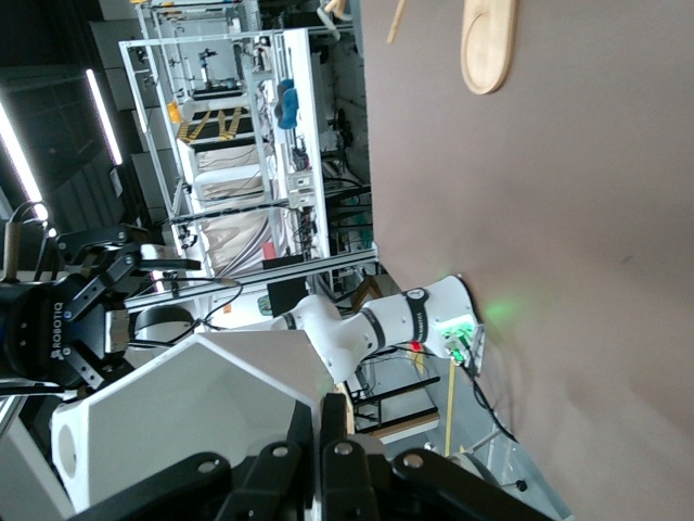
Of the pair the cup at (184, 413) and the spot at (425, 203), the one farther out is the spot at (425, 203).
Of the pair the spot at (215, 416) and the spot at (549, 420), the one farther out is the spot at (549, 420).
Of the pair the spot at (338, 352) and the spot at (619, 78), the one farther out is the spot at (338, 352).
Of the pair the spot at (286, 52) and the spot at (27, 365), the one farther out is the spot at (286, 52).
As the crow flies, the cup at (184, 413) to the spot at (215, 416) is 0.017 metres.
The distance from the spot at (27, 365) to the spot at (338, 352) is 0.594 metres.
